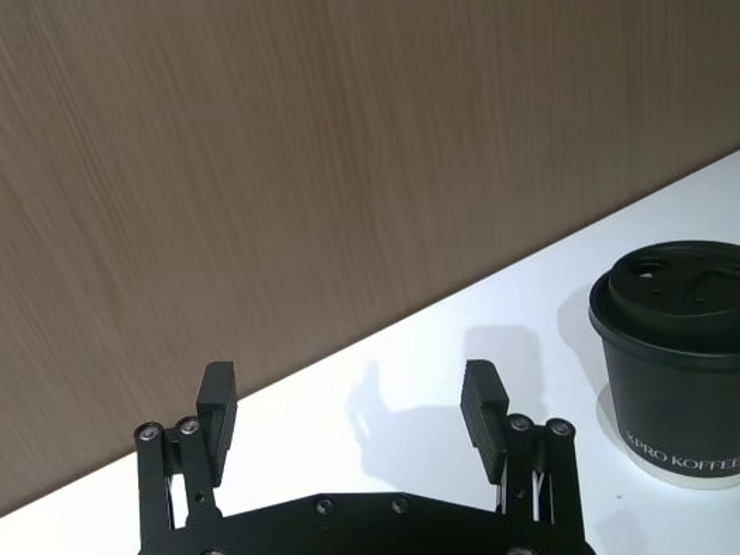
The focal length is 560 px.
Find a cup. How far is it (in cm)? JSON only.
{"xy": [691, 350], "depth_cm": 22.7}
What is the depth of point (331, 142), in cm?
40.3
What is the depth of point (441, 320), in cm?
45.9
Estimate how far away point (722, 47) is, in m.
0.542
